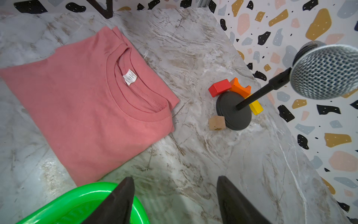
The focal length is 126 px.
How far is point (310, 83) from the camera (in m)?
0.128
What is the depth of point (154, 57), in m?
0.363
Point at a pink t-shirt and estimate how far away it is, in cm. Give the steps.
Pixel: (87, 106)
Endpoints: (60, 47), (137, 154)
Size in pixels = √((137 − 60)² + (154 − 47)²) = 132 px
True size ≈ 29.1 cm
Depth = focal length × true size / size in pixels = 126 × 29.1 / 132 = 27.8 cm
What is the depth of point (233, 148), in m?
0.333
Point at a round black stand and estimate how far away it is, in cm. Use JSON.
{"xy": [233, 110], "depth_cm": 34.9}
